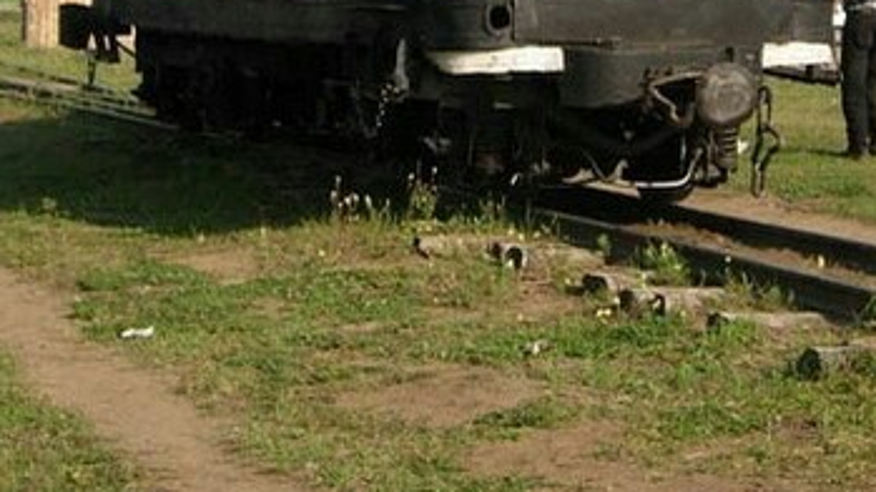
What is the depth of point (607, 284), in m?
10.227
